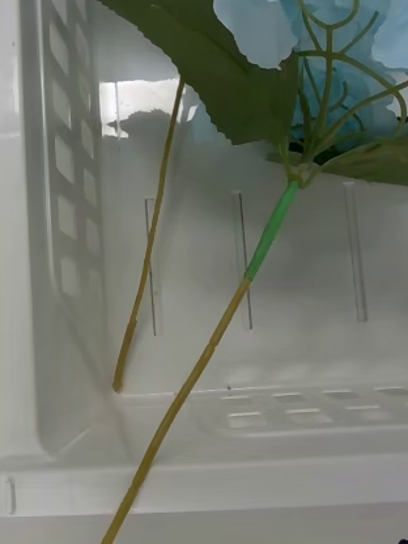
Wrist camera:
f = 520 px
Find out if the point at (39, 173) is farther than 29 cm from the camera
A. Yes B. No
B.
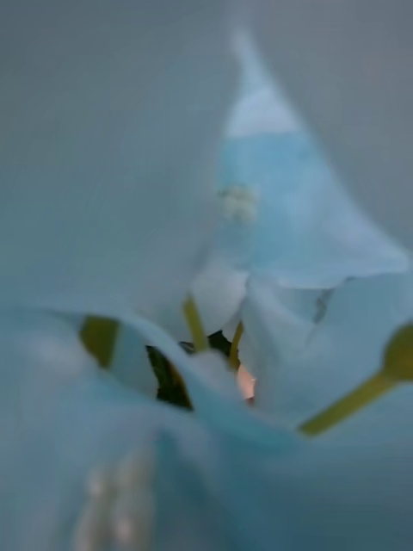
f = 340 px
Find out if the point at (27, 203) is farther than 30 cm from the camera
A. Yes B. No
B.
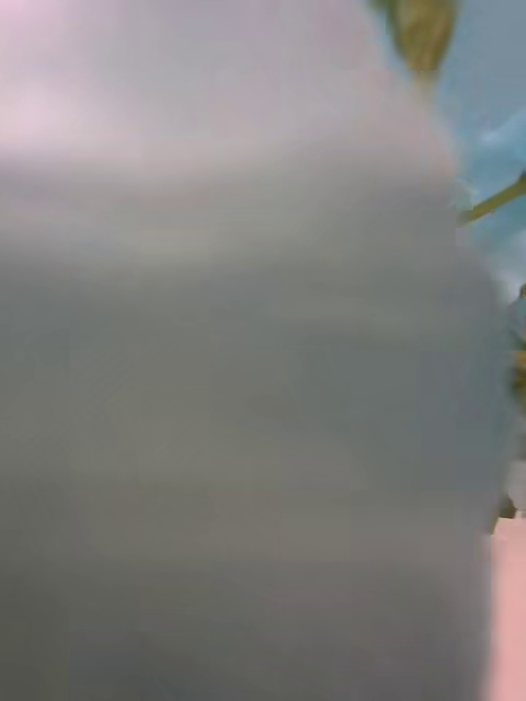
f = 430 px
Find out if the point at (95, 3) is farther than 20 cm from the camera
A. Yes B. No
B.
